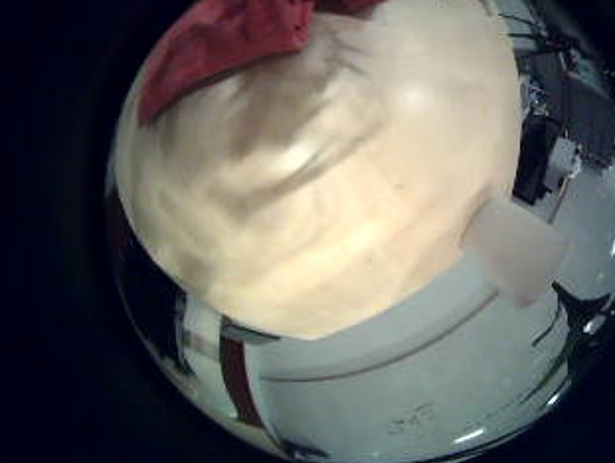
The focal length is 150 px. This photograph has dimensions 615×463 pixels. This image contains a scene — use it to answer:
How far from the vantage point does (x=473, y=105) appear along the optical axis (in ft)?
0.174

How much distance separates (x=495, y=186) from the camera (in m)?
0.118

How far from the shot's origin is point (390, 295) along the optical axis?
1.019 ft

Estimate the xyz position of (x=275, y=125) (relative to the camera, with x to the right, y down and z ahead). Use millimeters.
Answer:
(-32, -80, 106)

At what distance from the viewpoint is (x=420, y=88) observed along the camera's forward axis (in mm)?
65

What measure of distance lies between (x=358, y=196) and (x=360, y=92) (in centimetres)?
10.0

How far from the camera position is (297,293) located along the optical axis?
0.259 metres

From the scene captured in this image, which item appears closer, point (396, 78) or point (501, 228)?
point (396, 78)

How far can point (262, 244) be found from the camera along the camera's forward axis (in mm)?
185

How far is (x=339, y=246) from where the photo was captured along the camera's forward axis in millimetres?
190

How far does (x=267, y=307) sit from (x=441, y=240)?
35.9 cm

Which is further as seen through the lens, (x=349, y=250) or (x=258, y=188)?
(x=349, y=250)

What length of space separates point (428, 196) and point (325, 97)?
16.6 centimetres

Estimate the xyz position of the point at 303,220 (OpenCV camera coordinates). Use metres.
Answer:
(-0.004, -0.011, 0.164)

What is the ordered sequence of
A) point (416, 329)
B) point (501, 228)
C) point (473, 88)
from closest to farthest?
point (473, 88) → point (501, 228) → point (416, 329)

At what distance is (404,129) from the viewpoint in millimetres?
95

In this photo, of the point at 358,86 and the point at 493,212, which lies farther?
the point at 493,212

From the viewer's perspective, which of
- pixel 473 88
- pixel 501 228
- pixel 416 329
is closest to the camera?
pixel 473 88

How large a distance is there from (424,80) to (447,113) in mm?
49

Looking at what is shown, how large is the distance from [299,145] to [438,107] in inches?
5.70

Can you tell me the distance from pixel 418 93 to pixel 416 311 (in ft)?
2.915

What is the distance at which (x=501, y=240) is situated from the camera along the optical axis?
10.7 cm

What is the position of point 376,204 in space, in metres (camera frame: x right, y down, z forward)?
(0.075, -0.029, 0.150)
